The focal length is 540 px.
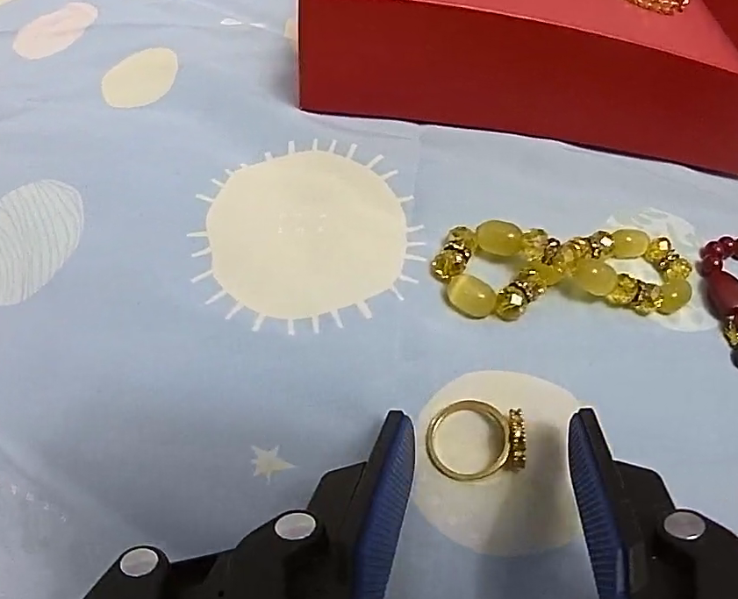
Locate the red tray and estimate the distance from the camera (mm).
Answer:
(577, 74), 157 mm

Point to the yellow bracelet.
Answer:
(564, 271)

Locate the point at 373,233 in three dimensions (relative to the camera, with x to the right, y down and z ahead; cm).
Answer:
(0.1, -1.9, 16.0)

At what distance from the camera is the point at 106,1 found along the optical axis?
224 millimetres

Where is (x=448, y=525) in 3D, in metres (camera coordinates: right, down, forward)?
(0.017, 0.053, 0.118)

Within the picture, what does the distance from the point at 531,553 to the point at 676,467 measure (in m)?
0.05

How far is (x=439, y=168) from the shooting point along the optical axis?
0.571 ft

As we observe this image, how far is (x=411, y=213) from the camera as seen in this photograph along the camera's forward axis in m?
0.16

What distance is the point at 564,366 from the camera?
14.0 cm

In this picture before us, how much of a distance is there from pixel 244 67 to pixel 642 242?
162mm

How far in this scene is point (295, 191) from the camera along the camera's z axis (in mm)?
166

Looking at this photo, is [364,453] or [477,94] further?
[477,94]

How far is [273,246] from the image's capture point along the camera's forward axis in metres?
0.15

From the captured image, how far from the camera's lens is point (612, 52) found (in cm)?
14.6

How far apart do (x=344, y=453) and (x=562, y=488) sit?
5.4 centimetres

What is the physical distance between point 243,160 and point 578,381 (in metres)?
0.12

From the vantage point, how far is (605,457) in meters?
0.09

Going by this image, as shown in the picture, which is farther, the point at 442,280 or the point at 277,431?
the point at 442,280

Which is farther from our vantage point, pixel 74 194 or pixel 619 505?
pixel 74 194
